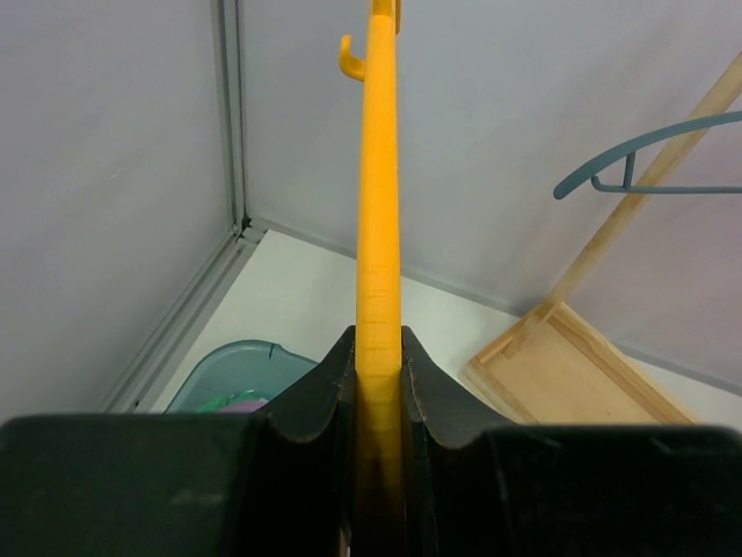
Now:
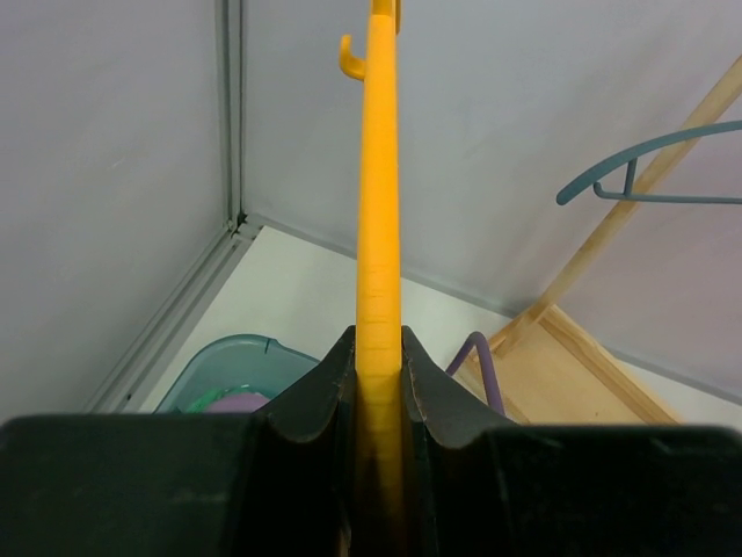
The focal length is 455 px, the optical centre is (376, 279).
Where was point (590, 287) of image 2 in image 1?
[599, 284]
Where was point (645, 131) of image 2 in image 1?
[650, 125]
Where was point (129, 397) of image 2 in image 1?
[137, 403]
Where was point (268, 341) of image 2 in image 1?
[272, 347]
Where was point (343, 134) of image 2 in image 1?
[344, 135]
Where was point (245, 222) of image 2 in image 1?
[249, 226]
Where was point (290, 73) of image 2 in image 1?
[289, 76]
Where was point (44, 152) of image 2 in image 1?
[43, 164]
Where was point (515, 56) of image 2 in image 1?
[515, 52]
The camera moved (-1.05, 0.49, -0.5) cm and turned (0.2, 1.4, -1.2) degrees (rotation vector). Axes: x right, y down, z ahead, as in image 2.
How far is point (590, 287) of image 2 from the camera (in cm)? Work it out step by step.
Same point in image 1: (599, 284)
Lens distortion: small
Without the rotation = (599, 284) rotated by (-0.2, -1.4, 1.2) degrees = (585, 290)
Parallax in x = 585 - 590 = -5 px, too small to triangulate
Depth ≈ 77.4 cm
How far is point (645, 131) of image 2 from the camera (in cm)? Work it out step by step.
Same point in image 1: (650, 125)
Lens distortion: small
Without the rotation = (650, 125) rotated by (-0.2, -1.4, 1.2) degrees = (638, 135)
Parallax in x = 638 - 645 = -7 px, too small to triangulate
Depth ≈ 56.8 cm
